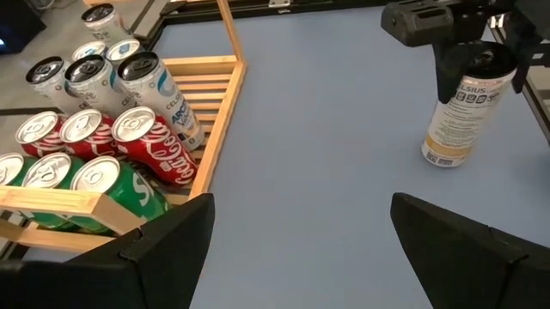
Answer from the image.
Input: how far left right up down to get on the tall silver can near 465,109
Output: right 18.7 cm; up 0.3 cm
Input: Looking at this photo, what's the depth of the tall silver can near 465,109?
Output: 29.1 cm
